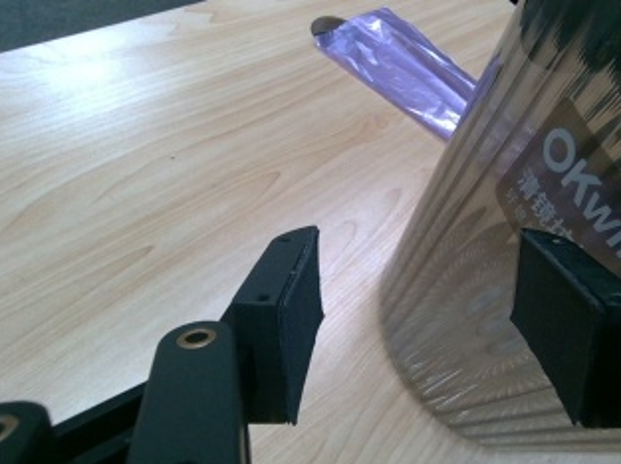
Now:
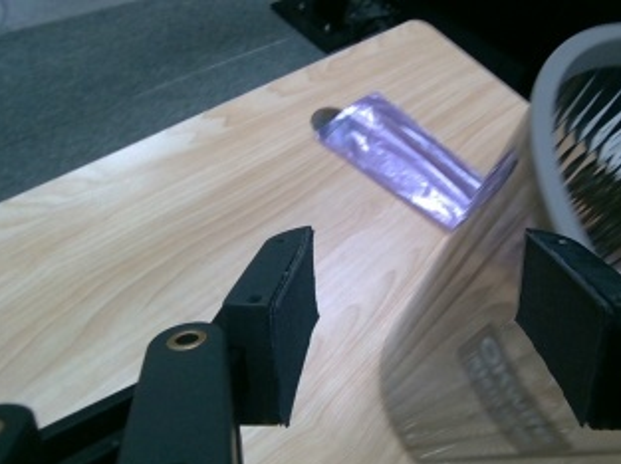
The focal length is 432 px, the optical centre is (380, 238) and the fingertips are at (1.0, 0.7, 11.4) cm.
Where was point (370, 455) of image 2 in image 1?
[363, 389]
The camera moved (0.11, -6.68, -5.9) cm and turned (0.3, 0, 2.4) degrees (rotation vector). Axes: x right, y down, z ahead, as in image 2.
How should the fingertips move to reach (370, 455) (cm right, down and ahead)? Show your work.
Match in image 1: (363, 389)
Lens distortion: small
Without the rotation = (363, 389) rotated by (-0.3, 0, -2.4) degrees = (369, 392)
Parallax in y = 392 − 455 = -63 px
Pixels from centre = 392 − 238 = 154 px
Depth = (focal length × move down − pixels from centre × move ahead) ÷ parallax = (432 × (-6.68) − 154 × (-5.9)) ÷ (-63) = (-2885.76 − (-908.6)) ÷ (-63) = -1977.16 ÷ (-63) = 31.4 cm
Right of the camera = (x − centre x) × depth ÷ focal length = (370 − 380) × 31.4 ÷ 432 = -0.7 cm
Down from the camera = (y − centre y) × depth ÷ focal length = (455 − 238) × 31.4 ÷ 432 = 15.8 cm
Offset = (right, down, depth) − fingertips = (-0.7, 15.8, 31.4) − (1.0, 0.7, 11.4) = (-1.7, 15.1, 20.0) cm
Between the fingers? no
